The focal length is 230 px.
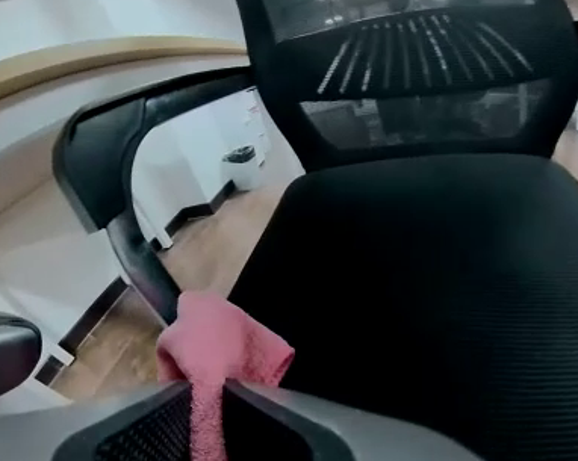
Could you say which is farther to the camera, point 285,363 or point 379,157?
point 379,157

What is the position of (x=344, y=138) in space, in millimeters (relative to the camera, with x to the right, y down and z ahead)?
(97, -154, 398)

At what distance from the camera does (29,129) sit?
126mm

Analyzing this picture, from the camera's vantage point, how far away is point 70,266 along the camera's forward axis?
77.6cm

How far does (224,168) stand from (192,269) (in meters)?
0.936

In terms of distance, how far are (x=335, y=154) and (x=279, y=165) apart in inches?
67.22

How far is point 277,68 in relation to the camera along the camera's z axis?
331 millimetres

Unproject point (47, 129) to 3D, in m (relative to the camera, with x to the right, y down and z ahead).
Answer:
(-0.234, -0.123, 0.147)

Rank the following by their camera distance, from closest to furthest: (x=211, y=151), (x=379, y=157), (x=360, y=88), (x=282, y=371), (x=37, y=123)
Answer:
(x=282, y=371)
(x=37, y=123)
(x=360, y=88)
(x=379, y=157)
(x=211, y=151)

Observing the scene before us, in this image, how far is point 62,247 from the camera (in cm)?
75.1

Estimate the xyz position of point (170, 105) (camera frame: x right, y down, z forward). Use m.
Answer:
(-0.099, -0.120, 0.182)

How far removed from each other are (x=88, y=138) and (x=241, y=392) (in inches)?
6.80

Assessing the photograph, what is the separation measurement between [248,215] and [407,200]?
121.3cm

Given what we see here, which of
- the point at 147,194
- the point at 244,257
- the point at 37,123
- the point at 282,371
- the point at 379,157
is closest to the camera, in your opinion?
the point at 282,371

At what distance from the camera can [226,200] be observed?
1.718m

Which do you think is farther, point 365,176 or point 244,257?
point 244,257

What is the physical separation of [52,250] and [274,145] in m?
2.237

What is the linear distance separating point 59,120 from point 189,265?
1072mm

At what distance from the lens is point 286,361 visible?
116 mm

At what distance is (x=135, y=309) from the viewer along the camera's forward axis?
2.986 feet

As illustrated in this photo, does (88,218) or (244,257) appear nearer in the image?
(88,218)

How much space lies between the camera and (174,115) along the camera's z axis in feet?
0.616

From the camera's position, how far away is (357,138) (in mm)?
395
